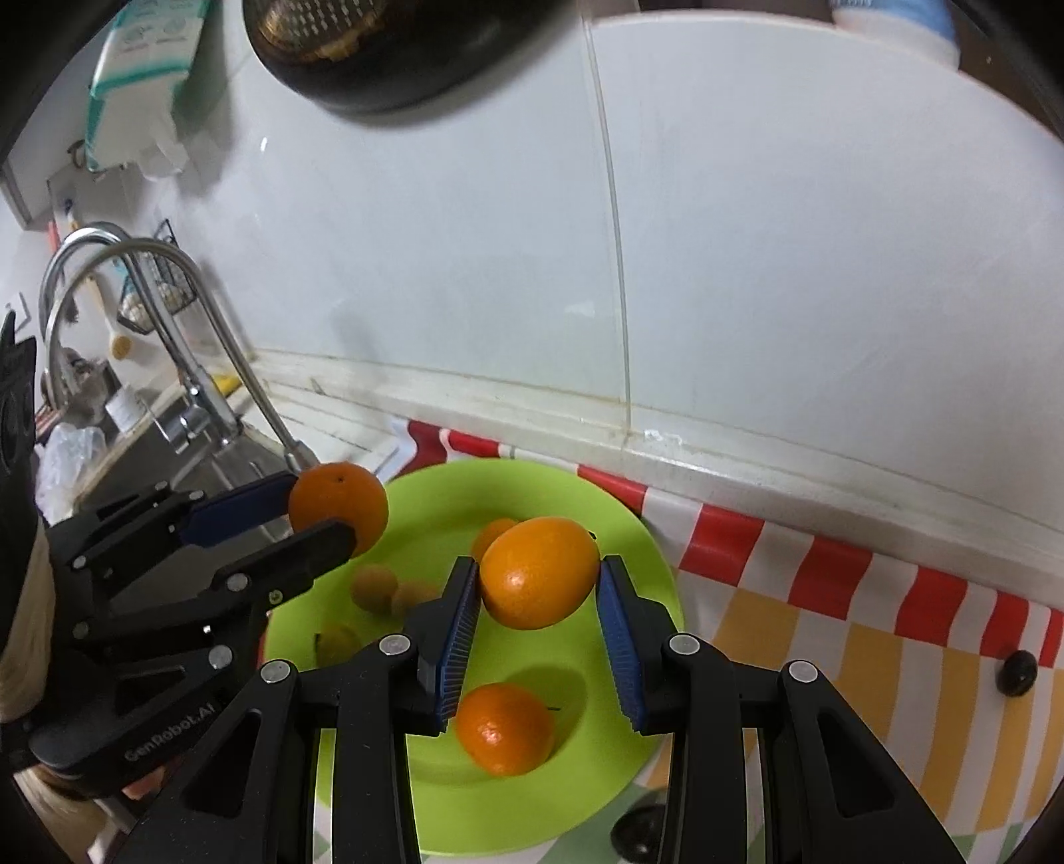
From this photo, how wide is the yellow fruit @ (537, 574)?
around 3.7 centimeters
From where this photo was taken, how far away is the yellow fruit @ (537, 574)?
around 10.7 centimeters
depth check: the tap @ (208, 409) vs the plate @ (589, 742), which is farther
the tap
